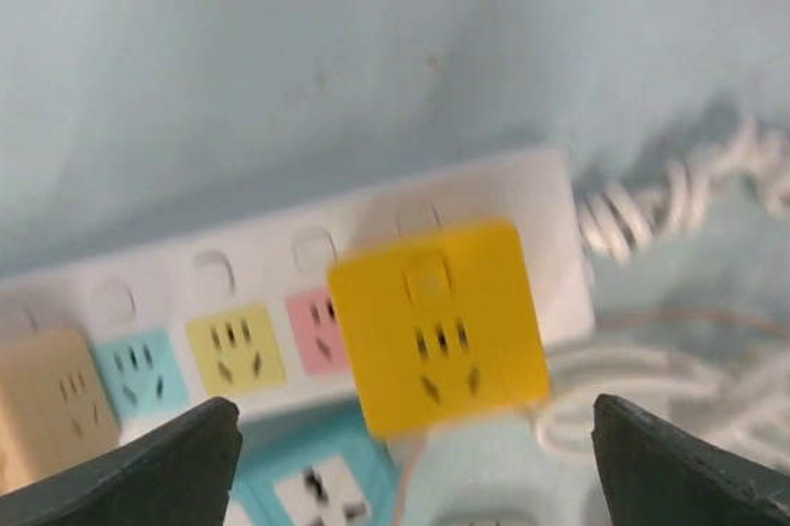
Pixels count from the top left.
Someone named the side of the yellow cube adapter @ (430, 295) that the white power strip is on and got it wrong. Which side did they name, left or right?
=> right
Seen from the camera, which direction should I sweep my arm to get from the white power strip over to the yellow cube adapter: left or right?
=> right
